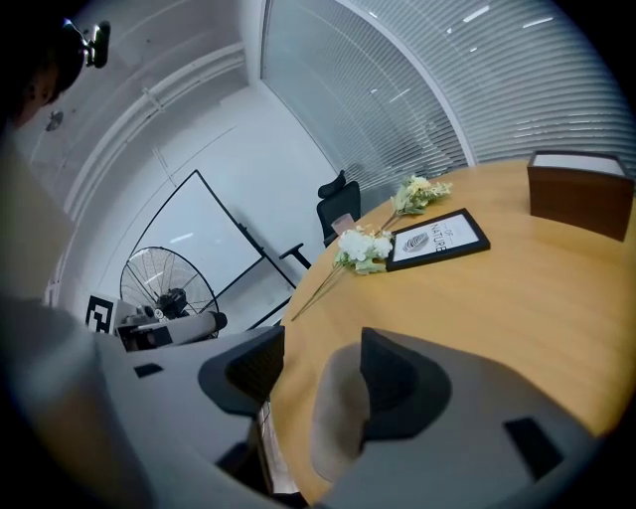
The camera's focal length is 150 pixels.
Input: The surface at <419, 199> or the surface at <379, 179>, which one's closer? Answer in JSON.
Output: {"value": "surface at <419, 199>"}
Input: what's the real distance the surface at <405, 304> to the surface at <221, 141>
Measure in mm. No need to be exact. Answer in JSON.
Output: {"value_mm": 1940}
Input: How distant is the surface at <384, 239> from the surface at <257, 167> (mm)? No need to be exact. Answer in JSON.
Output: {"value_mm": 1465}
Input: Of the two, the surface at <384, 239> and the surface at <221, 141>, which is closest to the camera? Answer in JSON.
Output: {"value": "surface at <384, 239>"}
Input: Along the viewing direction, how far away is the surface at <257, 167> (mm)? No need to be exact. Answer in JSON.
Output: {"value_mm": 1272}
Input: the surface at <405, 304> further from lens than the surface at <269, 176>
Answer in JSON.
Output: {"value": false}
